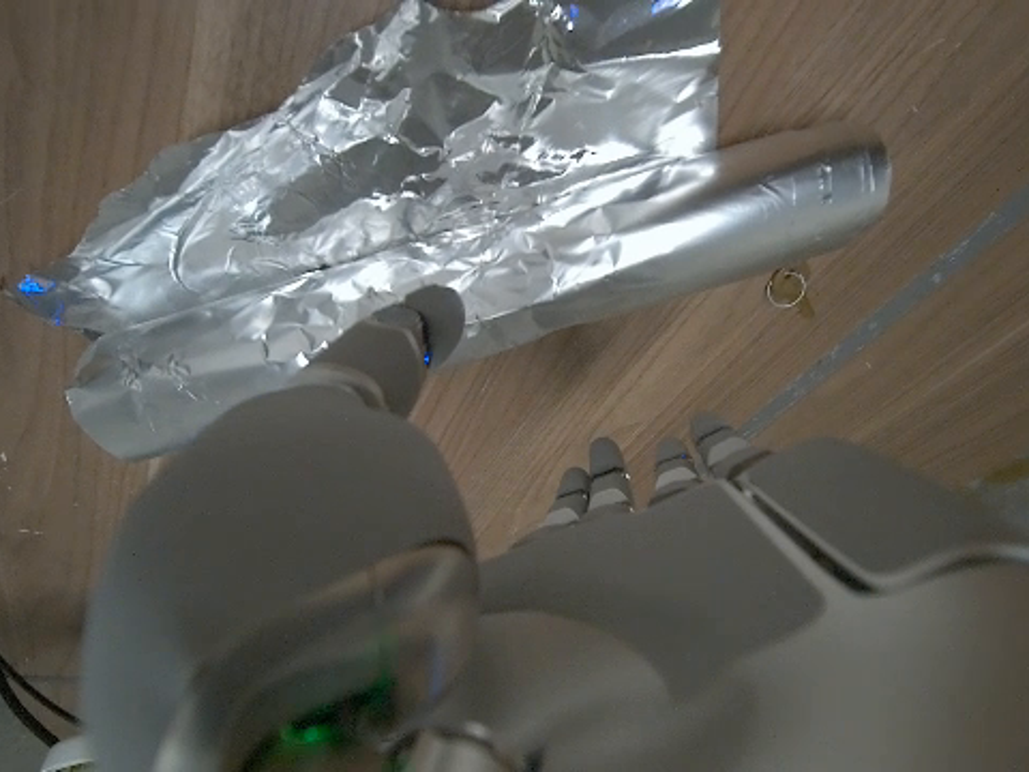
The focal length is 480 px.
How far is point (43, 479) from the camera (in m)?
0.312
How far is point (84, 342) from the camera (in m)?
0.246
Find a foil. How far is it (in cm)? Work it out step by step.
Position in the image: (429, 194)
Endpoints: (26, 308), (716, 96)
Span in the image = sqrt((716 - 26)^2 + (308 - 96)^2) = 722 px
Real span ≈ 31.0 cm
Depth = focal length * real span / span in the image = 480 * 31.0 / 722 = 20.6 cm
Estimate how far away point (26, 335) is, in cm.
24.0
